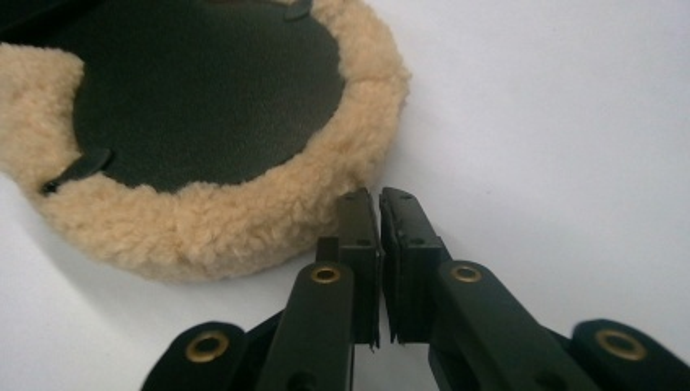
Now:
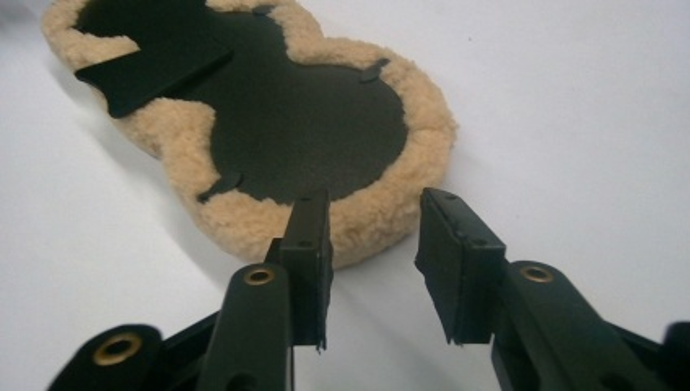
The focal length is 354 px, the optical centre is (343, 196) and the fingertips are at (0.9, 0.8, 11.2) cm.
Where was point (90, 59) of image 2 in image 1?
out of view
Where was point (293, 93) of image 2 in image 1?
[195, 37]
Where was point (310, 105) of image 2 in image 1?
[216, 53]
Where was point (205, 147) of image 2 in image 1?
[62, 113]
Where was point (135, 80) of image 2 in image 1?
out of view
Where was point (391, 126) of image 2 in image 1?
[322, 78]
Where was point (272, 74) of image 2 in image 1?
[169, 12]
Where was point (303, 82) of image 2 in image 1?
[210, 22]
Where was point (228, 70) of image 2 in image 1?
[108, 8]
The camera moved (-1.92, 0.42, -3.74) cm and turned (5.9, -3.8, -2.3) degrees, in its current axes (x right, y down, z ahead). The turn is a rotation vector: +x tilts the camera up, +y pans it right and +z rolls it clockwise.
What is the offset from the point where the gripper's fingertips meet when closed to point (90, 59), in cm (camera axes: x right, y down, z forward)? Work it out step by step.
In image 1: out of view, so can't triangulate
Estimated depth: about 19.7 cm
Right of the camera = (x - centre x) * depth / focal length = (90 - 343) * 19.7 / 354 = -14.1 cm
Down from the camera = (y - centre y) * depth / focal length = (59 - 196) * 19.7 / 354 = -7.6 cm
Offset = (right, down, depth) - fingertips = (-14.1, -7.6, 19.7) - (0.9, 0.8, 11.2) = (-15.0, -8.4, 8.5) cm
Would the fingertips close on that exact spot? no
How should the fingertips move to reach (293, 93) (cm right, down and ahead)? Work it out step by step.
In image 1: (195, 37)
Lens distortion: small
Corrected for the turn = (195, 37) rotated by (-5.9, 3.8, 2.3) degrees = (232, 77)
Parallax in x = 232 - 293 = -61 px
Pixels from centre = 232 - 343 = -111 px
Depth = (focal length * move right - pixels from centre * move ahead) / parallax = (354 * (-1.92) - (-111) * (-3.74)) / (-61) = (-679.68 - 415.14) / (-61) = -1094.82 / (-61) = 17.9 cm
Right of the camera = (x - centre x) * depth / focal length = (293 - 343) * 17.9 / 354 = -2.5 cm
Down from the camera = (y - centre y) * depth / focal length = (93 - 196) * 17.9 / 354 = -5.2 cm
Offset = (right, down, depth) - fingertips = (-2.5, -5.2, 17.9) - (0.9, 0.8, 11.2) = (-3.4, -6.0, 6.7) cm
Would the fingertips close on that exact spot? no
